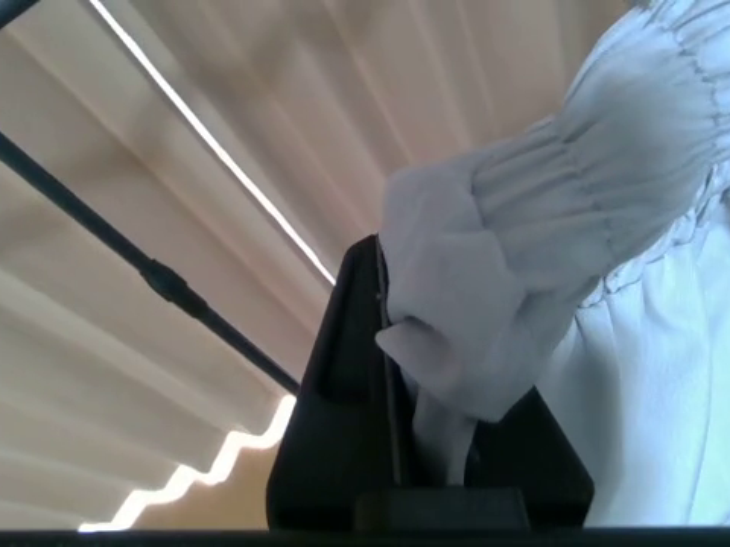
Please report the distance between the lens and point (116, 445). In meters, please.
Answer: 1.151
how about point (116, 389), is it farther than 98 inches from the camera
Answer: Nope
